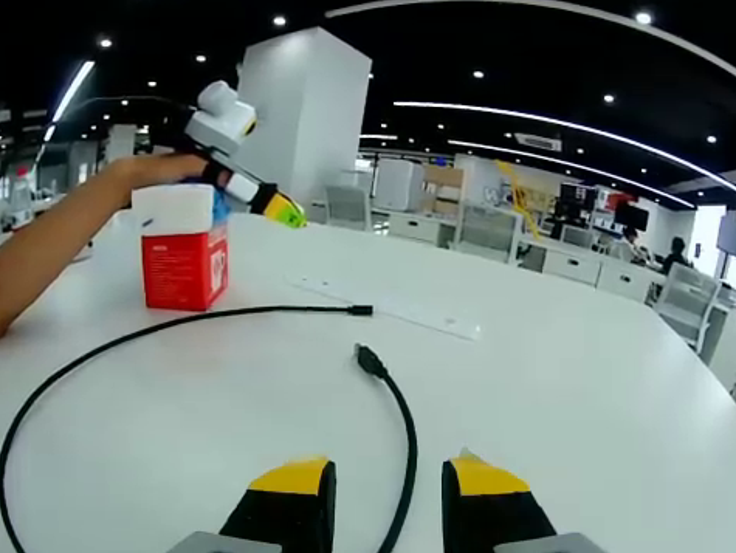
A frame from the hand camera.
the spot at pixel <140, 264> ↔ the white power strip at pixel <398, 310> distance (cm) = 46.6
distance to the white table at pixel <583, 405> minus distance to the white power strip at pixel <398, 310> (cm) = -18.8
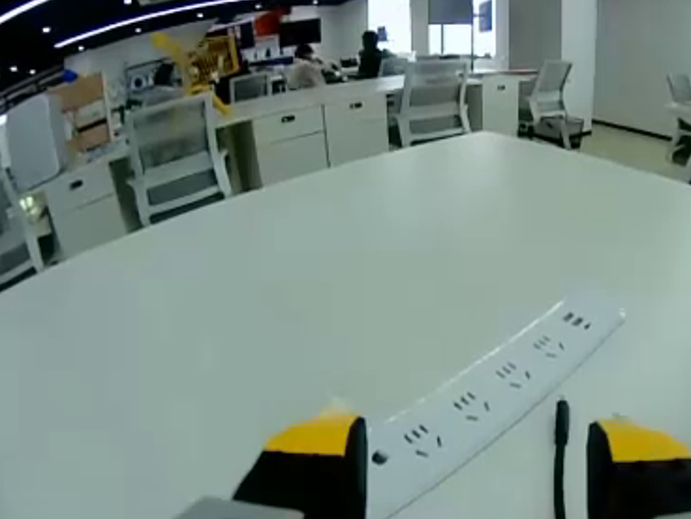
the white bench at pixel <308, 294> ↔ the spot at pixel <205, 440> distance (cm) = 19.4
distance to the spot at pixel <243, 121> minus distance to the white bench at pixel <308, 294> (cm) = 159.7
